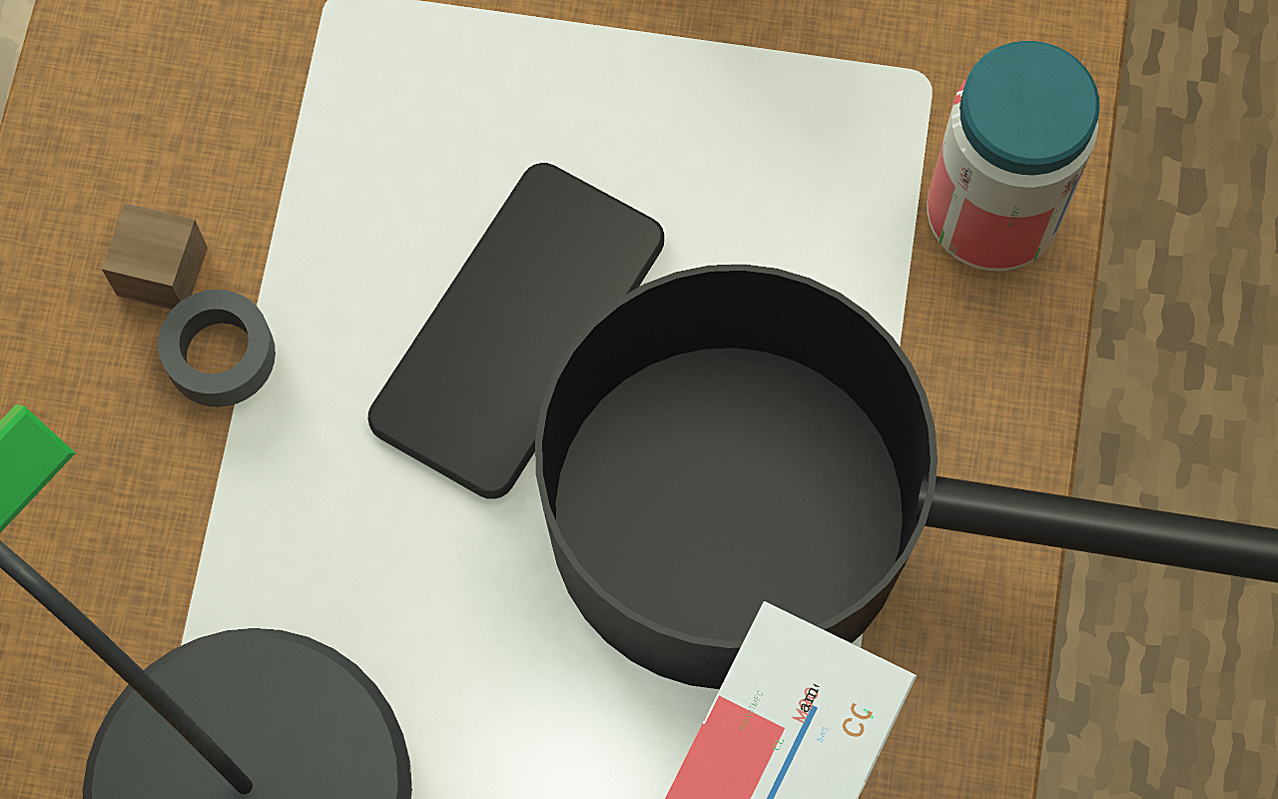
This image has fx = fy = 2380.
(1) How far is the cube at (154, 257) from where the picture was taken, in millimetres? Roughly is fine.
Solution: approximately 1100 mm
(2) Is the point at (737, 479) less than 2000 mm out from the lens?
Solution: yes
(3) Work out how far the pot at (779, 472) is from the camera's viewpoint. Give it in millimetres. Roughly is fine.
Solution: approximately 1096 mm
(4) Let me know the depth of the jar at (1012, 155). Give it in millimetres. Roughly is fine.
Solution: approximately 1018 mm
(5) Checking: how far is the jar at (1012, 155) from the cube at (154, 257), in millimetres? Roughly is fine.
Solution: approximately 395 mm
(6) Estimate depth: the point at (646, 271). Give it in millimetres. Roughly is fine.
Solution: approximately 1126 mm
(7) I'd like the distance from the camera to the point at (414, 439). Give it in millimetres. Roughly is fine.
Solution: approximately 1097 mm
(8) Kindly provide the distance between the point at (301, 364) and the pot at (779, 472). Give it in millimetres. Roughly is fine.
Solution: approximately 230 mm
